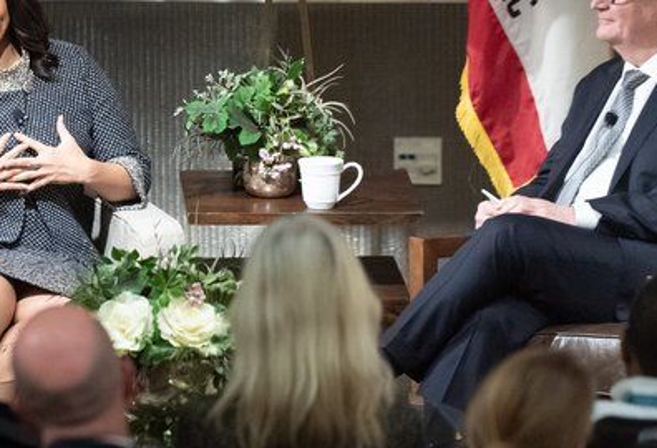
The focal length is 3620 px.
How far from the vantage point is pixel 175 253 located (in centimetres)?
723

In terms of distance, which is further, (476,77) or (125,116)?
(476,77)

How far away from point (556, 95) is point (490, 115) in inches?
9.6

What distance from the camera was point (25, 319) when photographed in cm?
753

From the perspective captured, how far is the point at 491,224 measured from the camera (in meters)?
7.61

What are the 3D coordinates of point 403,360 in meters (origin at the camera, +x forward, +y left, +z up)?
(7.69, -0.16, -0.29)

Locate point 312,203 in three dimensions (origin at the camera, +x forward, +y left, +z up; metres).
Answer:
(8.57, 0.04, 0.05)

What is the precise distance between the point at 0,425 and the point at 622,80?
380cm

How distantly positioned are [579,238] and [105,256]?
1.17 m

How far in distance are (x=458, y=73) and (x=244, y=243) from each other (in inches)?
32.8

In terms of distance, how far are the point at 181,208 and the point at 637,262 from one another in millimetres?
3538

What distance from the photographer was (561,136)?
858 centimetres

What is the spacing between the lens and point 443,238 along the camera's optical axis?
809cm

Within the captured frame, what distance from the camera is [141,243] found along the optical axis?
7.97 meters

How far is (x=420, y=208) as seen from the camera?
28.5 feet

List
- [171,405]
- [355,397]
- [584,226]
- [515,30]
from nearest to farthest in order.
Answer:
[355,397]
[171,405]
[584,226]
[515,30]

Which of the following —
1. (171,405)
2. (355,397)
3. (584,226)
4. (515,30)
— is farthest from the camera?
(515,30)

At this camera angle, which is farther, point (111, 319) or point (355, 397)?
point (111, 319)

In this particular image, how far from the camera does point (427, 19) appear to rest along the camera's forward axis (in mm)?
10833

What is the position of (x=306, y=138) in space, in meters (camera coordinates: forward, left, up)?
(8.81, 0.05, 0.21)

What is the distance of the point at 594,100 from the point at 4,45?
4.54 feet

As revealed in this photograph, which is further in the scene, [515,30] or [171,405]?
[515,30]

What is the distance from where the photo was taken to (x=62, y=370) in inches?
171
